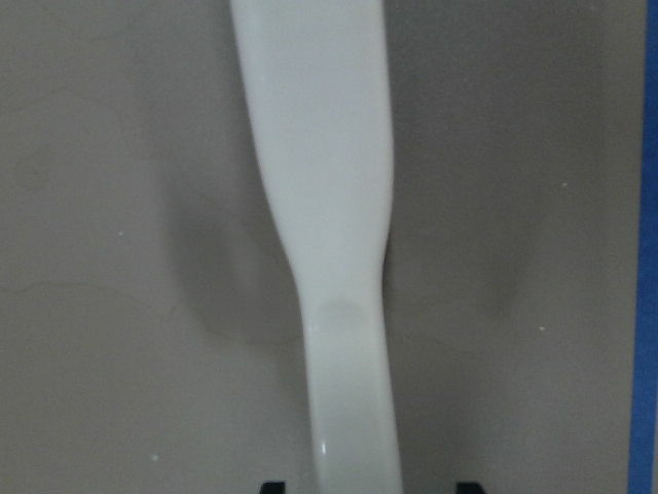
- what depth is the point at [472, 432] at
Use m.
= 0.195
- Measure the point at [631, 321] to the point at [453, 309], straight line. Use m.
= 0.067
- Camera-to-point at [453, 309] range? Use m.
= 0.184
